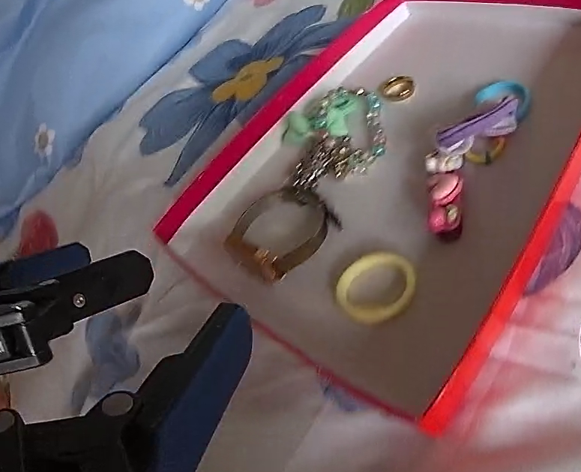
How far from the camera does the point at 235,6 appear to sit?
2.059ft

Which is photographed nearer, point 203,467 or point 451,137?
point 203,467

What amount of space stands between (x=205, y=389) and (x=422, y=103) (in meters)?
0.246

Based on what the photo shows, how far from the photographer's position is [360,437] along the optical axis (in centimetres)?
17.1

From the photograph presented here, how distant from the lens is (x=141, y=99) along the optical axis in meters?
0.589

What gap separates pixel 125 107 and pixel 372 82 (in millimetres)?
411

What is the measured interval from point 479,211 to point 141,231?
28.7 cm

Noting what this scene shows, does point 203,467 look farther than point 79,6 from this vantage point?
No

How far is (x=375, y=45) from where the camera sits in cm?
35.2

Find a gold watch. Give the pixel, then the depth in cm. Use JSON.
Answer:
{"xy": [272, 236], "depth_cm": 26.7}

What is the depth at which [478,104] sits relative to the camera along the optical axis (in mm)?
252

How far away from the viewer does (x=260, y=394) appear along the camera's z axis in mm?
208

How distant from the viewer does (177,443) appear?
7.9 centimetres

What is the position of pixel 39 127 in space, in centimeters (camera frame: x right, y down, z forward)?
(-37.3, -13.8, 58.6)

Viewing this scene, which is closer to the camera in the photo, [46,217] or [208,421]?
[208,421]

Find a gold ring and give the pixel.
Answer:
(399, 87)

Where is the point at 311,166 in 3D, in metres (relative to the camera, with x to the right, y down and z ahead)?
(0.013, -0.044, 0.289)

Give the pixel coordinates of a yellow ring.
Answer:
(375, 287)

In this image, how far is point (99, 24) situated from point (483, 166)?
613mm

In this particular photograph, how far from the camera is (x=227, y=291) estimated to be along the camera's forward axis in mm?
260
